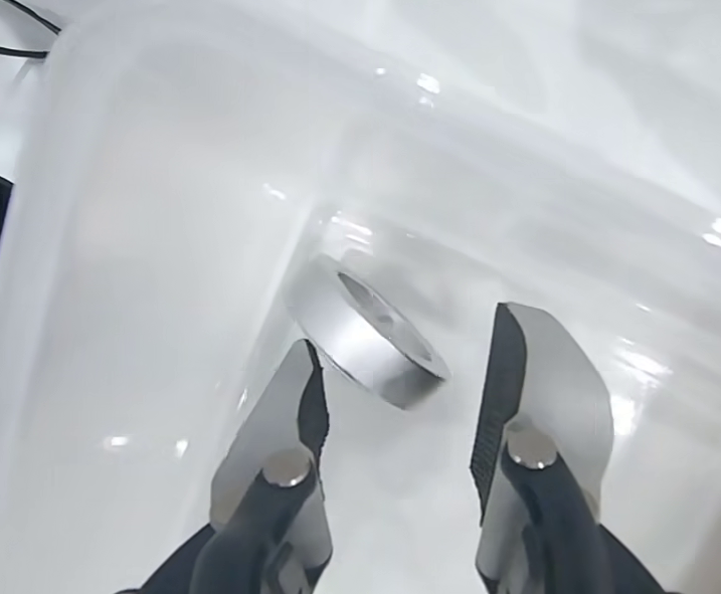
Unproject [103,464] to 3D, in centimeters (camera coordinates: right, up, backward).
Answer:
(-9.2, -6.2, -18.3)

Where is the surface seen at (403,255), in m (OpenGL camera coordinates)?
(0.014, 0.012, -0.154)

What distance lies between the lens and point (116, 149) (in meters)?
0.17

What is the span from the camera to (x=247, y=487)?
8.4 centimetres

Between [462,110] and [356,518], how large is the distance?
0.14 m

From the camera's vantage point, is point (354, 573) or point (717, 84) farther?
point (354, 573)

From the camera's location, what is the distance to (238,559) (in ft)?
0.23

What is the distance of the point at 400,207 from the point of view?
15.2 cm

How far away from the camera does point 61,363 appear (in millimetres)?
181

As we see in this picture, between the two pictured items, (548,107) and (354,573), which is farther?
(354,573)

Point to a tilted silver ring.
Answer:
[378, 341]

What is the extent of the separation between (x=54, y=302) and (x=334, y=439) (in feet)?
0.35

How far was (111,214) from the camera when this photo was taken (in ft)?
0.56

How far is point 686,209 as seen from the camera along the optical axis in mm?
134

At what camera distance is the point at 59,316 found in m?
0.18

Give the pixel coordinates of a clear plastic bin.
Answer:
[125,214]

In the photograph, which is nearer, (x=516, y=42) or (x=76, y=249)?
(x=516, y=42)

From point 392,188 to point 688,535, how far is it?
156mm

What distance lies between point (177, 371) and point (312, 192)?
0.08m
